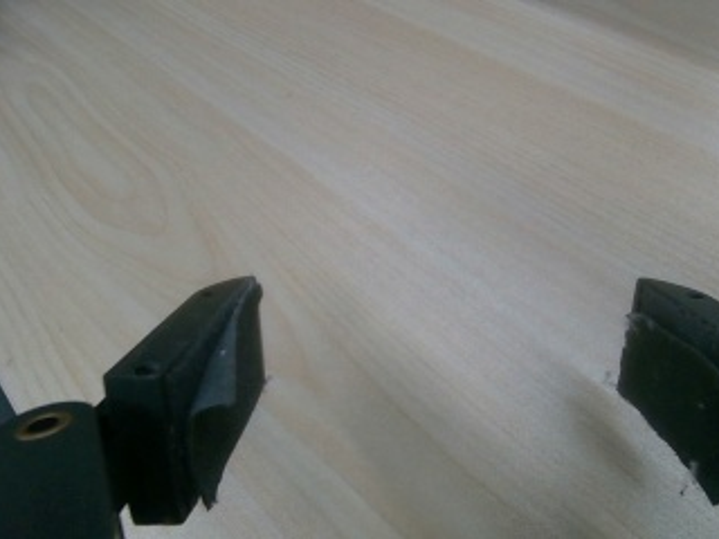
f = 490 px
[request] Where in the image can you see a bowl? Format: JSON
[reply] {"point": null}
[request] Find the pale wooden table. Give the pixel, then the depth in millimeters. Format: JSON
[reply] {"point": [461, 169], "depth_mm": 151}
